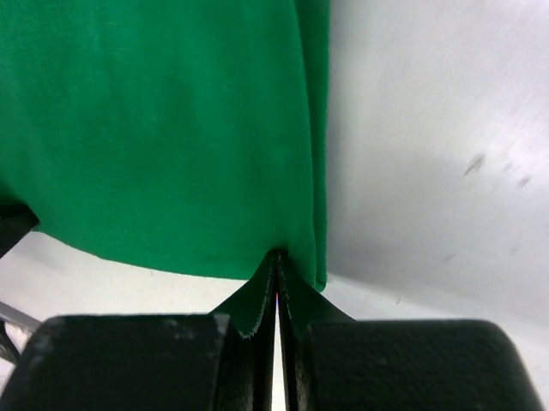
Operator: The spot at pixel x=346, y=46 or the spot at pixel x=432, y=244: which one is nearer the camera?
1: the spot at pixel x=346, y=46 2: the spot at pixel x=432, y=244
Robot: 1
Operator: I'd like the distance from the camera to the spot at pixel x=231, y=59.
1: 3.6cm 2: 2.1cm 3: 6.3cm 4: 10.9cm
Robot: 4
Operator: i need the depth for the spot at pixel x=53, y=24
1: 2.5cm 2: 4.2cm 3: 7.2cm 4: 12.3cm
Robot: 4
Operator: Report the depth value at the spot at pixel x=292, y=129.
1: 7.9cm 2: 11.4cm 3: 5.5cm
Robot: 2
